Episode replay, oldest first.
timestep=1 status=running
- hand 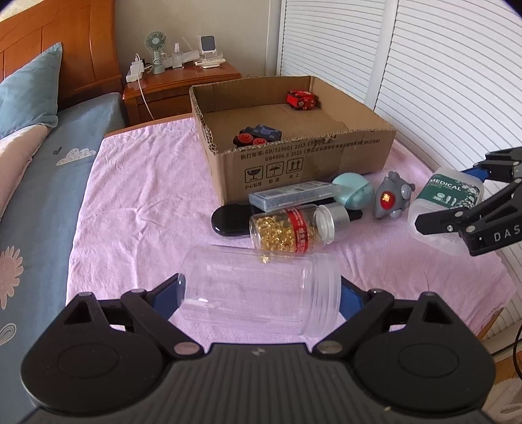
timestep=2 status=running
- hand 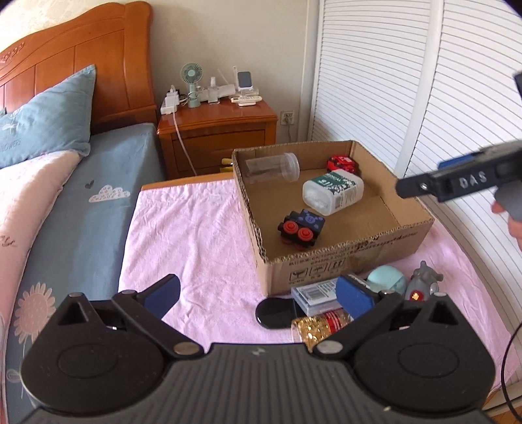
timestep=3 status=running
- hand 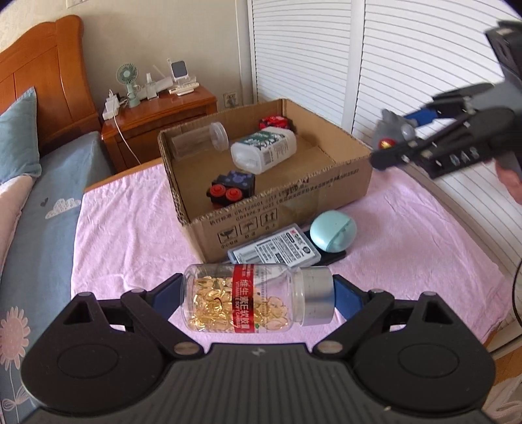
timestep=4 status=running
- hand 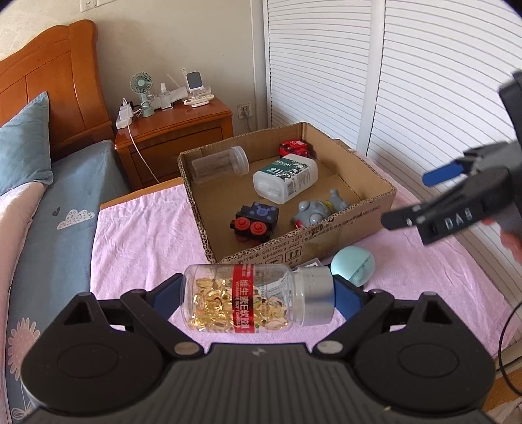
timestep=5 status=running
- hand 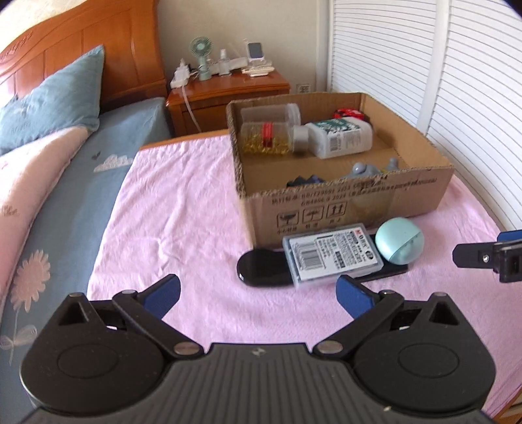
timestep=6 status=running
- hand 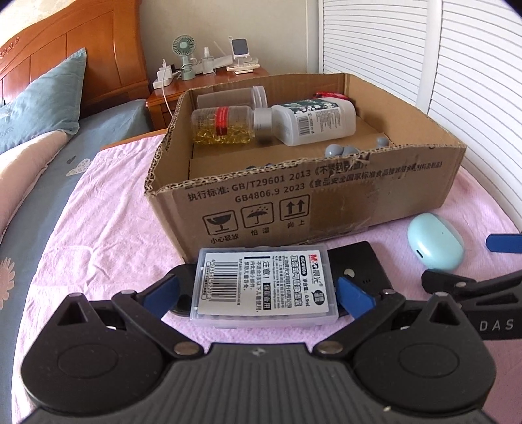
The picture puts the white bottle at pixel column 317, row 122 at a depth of 23.7 centimetres.
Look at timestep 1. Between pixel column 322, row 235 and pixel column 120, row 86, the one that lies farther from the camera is pixel column 120, row 86.
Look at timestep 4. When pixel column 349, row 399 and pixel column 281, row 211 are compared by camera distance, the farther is pixel column 281, row 211.
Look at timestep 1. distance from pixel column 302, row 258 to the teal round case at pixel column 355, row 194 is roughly 16.9 centimetres
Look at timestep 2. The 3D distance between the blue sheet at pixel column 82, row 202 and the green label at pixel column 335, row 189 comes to 64.3 centimetres.
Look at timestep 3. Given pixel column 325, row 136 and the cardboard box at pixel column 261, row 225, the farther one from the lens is pixel column 325, row 136.
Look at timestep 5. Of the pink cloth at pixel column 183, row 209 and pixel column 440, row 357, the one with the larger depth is the pink cloth at pixel column 183, row 209.
